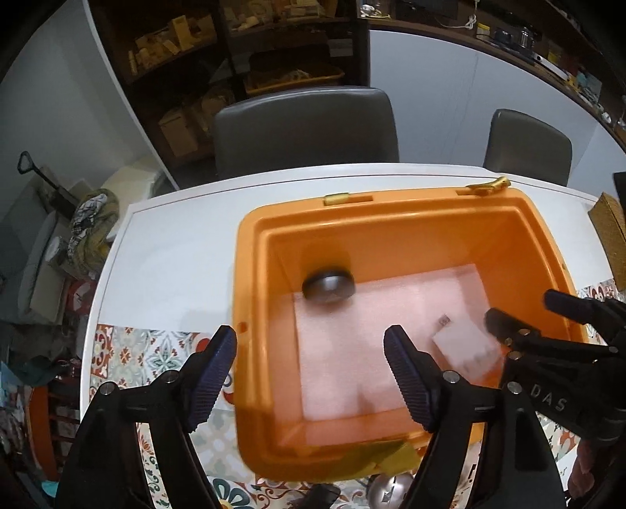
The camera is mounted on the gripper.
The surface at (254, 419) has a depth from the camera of 5 inches.
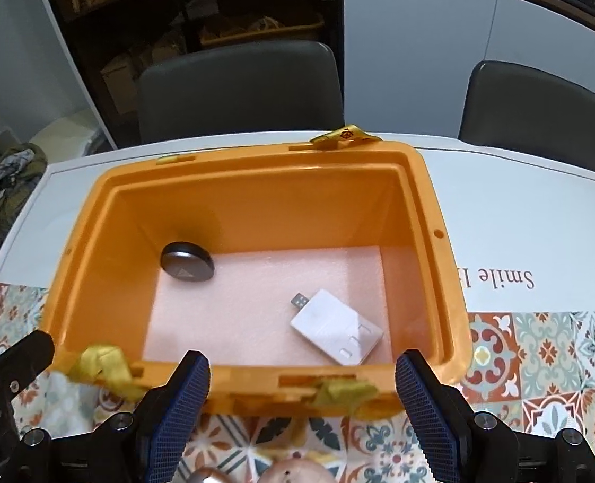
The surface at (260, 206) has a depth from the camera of 12 inches.
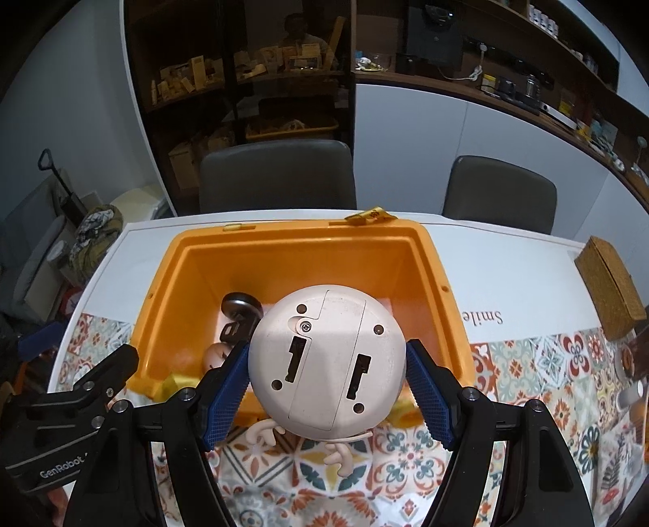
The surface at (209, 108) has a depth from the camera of 41 inches.
